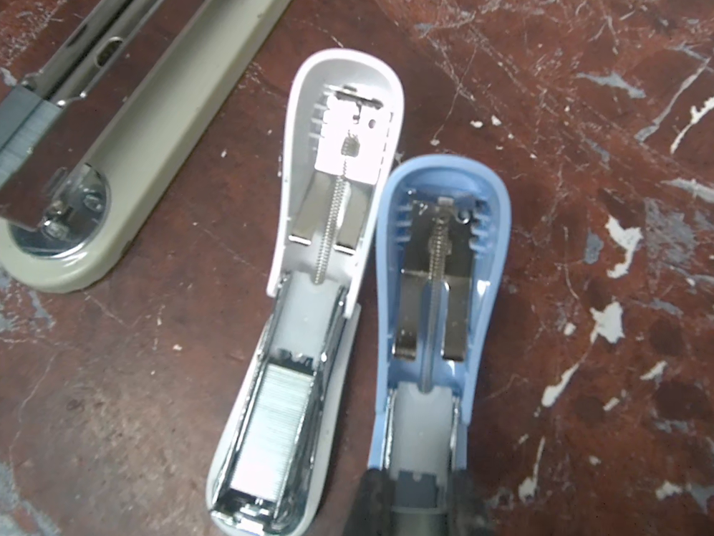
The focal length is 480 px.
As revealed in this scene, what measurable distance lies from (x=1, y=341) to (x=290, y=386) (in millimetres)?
89

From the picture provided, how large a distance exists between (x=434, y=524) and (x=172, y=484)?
81mm

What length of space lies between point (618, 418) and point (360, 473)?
0.069 meters

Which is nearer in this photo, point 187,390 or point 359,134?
point 359,134

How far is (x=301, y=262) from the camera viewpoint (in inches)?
5.00

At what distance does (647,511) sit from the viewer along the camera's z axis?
0.122 meters

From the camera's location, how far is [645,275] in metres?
0.132

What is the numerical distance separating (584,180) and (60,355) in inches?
6.24

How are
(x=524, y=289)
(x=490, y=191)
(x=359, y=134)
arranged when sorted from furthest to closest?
(x=524, y=289) > (x=359, y=134) > (x=490, y=191)

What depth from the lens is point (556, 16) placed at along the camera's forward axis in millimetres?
151

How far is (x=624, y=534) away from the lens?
121 mm

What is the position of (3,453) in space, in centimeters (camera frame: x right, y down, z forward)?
(-9.2, 4.5, 14.5)

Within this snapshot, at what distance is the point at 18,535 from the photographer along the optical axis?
14.1 cm

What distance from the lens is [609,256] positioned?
0.440 ft

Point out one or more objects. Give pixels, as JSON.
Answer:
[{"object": "blue stapler", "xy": [440, 259]}]

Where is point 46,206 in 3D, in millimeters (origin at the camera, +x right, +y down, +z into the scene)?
(-80, -16, 135)

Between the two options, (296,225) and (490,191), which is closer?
(490,191)

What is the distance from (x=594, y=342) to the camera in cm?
13.0
